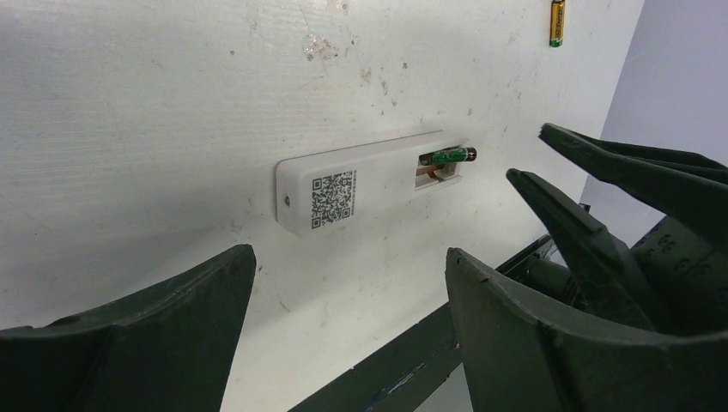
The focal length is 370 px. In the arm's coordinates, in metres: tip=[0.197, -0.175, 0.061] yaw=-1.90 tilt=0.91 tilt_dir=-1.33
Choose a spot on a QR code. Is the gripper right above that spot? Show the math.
QR code: at (335, 188)
Spot straight below the gripper: (290, 221)
Error right in the image ≈ 0.024 m
Error up in the image ≈ 0.011 m
Image right, in the arm's axes = (cos(yaw), sin(yaw)) = (cos(-1.90), sin(-1.90)) = (-0.323, -0.946)
Image up, in the arm's axes = (-sin(yaw), cos(yaw)) = (0.946, -0.323)
Move = error right × image right + error up × image up = 0.024 × (-0.323, -0.946) + 0.011 × (0.946, -0.323) = (0.003, -0.026) m
Goal = tip + move = (0.197, -0.175) + (0.003, -0.026) = (0.200, -0.201) m
Distance to move = √(0.003² + (-0.026)²) = 0.026 m
Lined up (within 0.02 m)? 0.026 ≥ 0.02, so no
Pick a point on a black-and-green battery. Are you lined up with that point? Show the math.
Black-and-green battery: at (456, 154)
Spot straight below the gripper: (290, 221)
Error right in the image ≈ 0.128 m
Error up in the image ≈ 0.006 m
Image right, in the arm's axes = (cos(yaw), sin(yaw)) = (cos(-1.90), sin(-1.90)) = (-0.323, -0.946)
Image up, in the arm's axes = (-sin(yaw), cos(yaw)) = (0.946, -0.323)
Move = error right × image right + error up × image up = 0.128 × (-0.323, -0.946) + 0.006 × (0.946, -0.323) = (-0.036, -0.123) m
Goal = tip + move = (0.197, -0.175) + (-0.036, -0.123) = (0.161, -0.298) m
Distance to move = √((-0.036)² + (-0.123)²) = 0.128 m
Lined up (within 0.02 m)? 0.128 ≥ 0.02, so no
